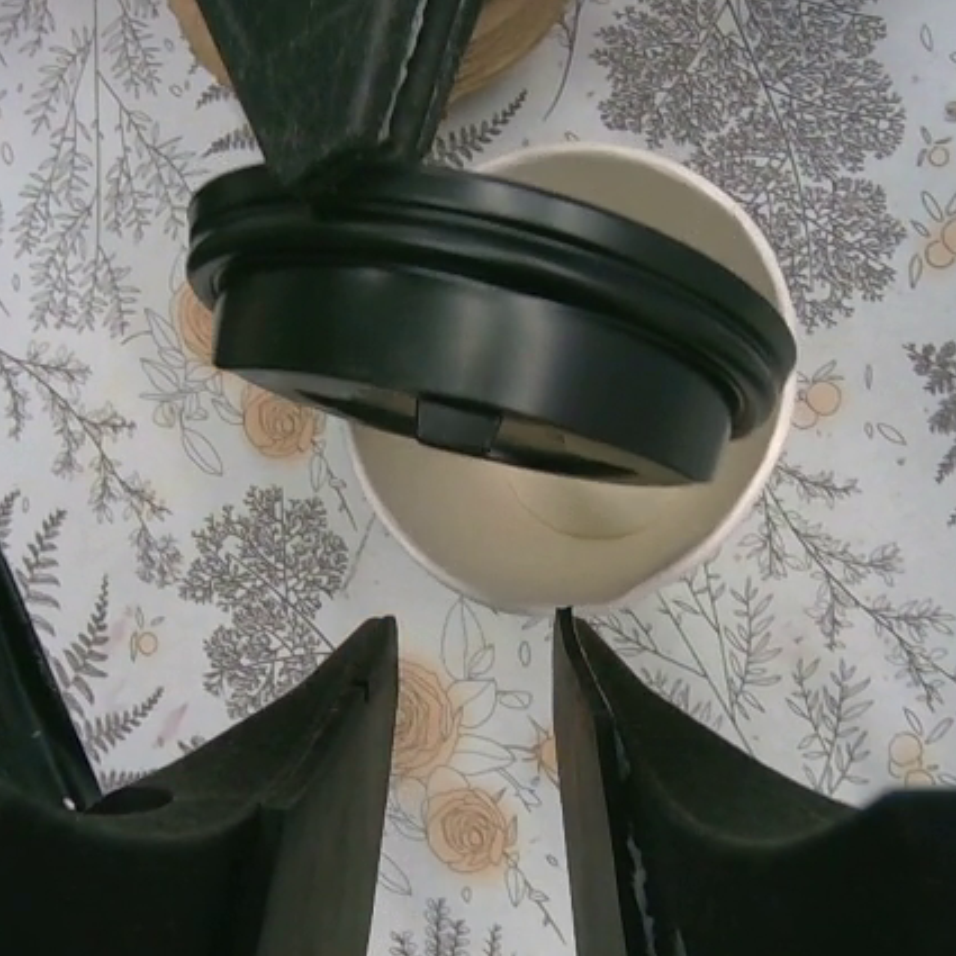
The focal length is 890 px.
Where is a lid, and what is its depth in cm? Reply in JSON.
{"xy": [460, 311], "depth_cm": 9.8}
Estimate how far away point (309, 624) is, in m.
0.29
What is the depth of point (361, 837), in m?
0.11
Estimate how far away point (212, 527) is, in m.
0.30
